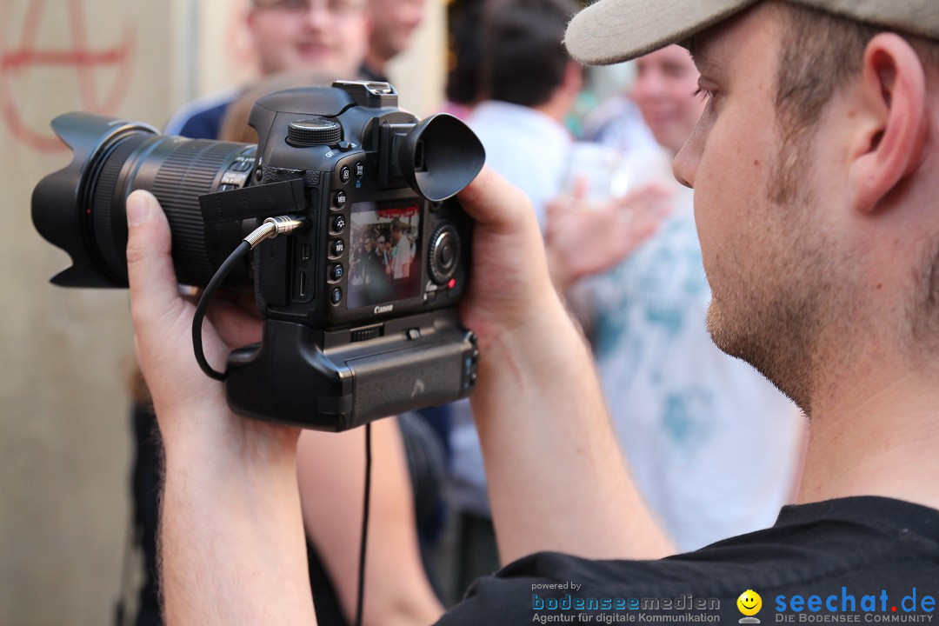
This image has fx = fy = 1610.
Can you estimate how long the mode dial at pixel (314, 131) is (millimetres)? Tell me briefly.
Answer: Looks like 24 mm.
Can you estimate how long the zoom ring at pixel (185, 201) is (millimetres)? Tell me briefly.
Answer: Looks like 66 mm.
Tell me the width of the camera lens at pixel (123, 172) in the real world. (Unit: millimetres) Tell me briefly.
Answer: 77 mm
